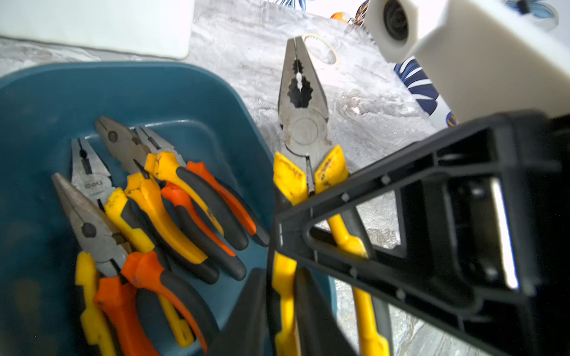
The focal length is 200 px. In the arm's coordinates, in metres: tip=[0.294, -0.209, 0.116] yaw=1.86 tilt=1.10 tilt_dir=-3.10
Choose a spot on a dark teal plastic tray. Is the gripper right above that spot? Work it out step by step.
Dark teal plastic tray: pixel (54, 98)
Where the gripper would land: (281, 280)
Offset right in the image ≈ -0.153 m
Offset up in the image ≈ 0.109 m
Image right, in the arm's axes = (cos(yaw), sin(yaw)) = (cos(1.86), sin(1.86)) = (-0.285, 0.958)
Image up, in the arm's axes = (-sin(yaw), cos(yaw)) = (-0.958, -0.285)
Move = offset right × image right + offset up × image up = -0.153 × (-0.285, 0.958) + 0.109 × (-0.958, -0.285) = (-0.061, -0.178) m
New position = tip + move = (0.294, -0.209) + (-0.061, -0.178) = (0.233, -0.387) m
Length of the move = √((-0.061)² + (-0.178)²) = 0.188 m
Lined up (within 0.02 m)? 0.188 ≥ 0.02, so no
